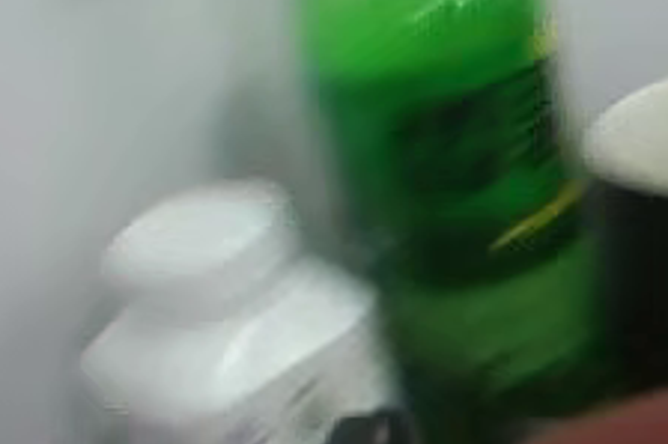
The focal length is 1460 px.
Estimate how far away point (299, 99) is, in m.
0.42
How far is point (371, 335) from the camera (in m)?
0.35
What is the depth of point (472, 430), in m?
0.37
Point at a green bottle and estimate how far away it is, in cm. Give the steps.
Position in the image: (430, 102)
Endpoints: (321, 107), (554, 42)
Span in pixels = sqrt((554 - 321)**2 + (107 - 42)**2) = 242 px
Actual span ~ 5.6 cm
Depth = focal length * actual span / span in pixels = 1460 * 5.6 / 242 = 33.8 cm
